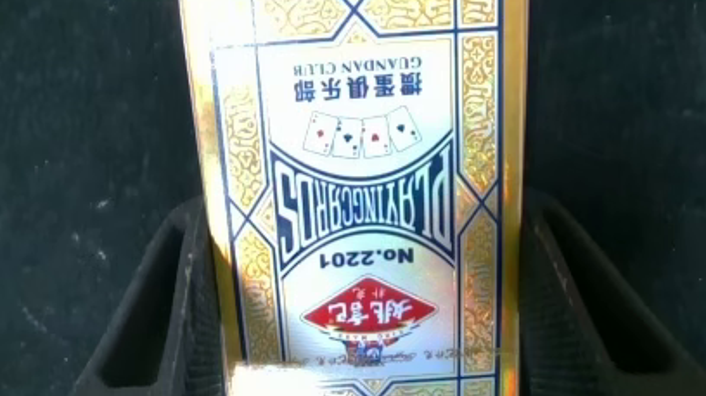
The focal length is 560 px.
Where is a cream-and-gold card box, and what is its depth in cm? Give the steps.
Position in the image: (357, 47)
Endpoints: (206, 208), (520, 185)
Span in pixels = √((520 − 206)² + (208 − 185)²) = 315 px
Actual span ≈ 6.0 cm
Distance from the camera = focal length × actual span ÷ span in pixels = 560 × 6.0 ÷ 315 = 10.7 cm
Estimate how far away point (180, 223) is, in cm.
11.1
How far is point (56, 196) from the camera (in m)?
0.117
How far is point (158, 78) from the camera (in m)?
0.111
